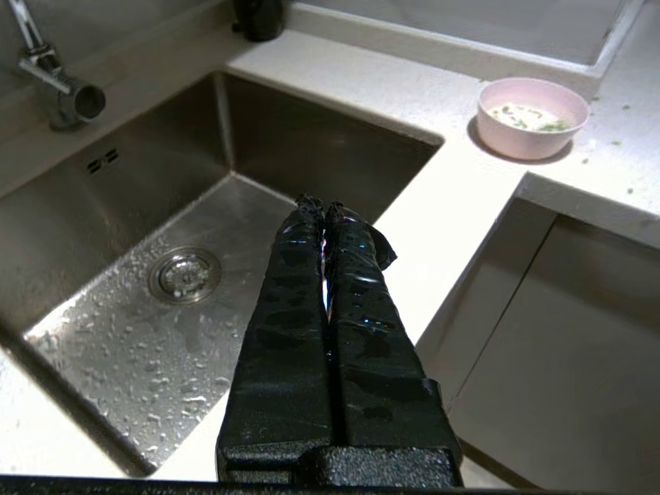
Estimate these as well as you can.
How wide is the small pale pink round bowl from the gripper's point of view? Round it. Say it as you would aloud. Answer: twelve centimetres
